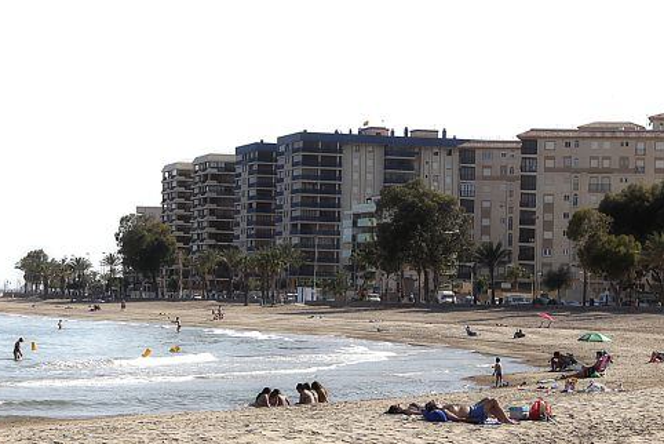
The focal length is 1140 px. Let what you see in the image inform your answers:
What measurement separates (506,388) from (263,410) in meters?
12.3

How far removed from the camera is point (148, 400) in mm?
31235

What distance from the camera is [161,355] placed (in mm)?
56513

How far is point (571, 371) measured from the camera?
129 ft

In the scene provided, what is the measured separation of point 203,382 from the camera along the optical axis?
1511 inches

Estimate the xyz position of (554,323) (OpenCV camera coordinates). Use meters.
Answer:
(15.08, 7.05, 80.89)

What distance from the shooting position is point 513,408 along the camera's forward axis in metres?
21.4

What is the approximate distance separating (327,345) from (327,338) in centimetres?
845

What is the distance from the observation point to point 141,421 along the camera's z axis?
2176 cm

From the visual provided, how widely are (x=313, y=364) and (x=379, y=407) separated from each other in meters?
24.0

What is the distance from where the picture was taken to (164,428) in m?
19.8

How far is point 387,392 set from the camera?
34047 mm

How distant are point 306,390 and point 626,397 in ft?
23.7

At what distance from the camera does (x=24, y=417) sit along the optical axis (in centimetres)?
2562

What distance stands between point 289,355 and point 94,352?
34.6 ft

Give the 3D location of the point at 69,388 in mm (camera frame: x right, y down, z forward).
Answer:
(-8293, 5270, 35359)

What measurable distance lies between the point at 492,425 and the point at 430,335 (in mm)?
50699

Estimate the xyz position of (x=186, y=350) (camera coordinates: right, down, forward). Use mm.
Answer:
(-7754, 6912, 60550)
